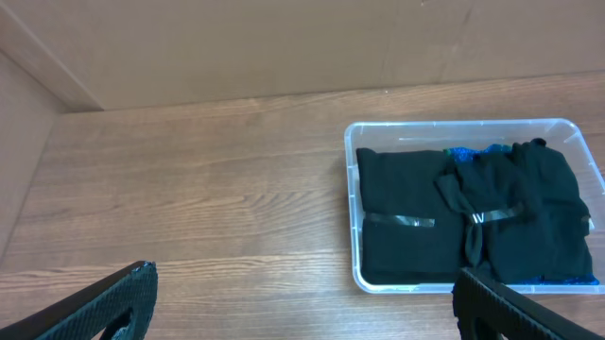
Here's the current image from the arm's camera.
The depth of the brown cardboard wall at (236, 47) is 24.1 inches.
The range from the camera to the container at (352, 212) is 18.3 inches.
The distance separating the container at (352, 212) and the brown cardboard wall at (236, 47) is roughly 15.8 inches.
